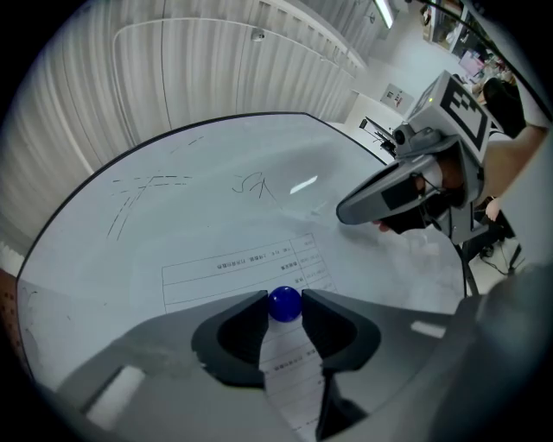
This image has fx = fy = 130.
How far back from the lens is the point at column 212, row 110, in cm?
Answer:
~86.9 cm
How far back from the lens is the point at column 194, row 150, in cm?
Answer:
~17.5 cm
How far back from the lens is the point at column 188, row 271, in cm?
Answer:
~9.2 cm
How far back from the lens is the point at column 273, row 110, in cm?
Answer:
~123.3 cm
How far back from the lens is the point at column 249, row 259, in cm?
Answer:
~10.9 cm
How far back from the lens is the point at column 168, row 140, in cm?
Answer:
~18.2 cm
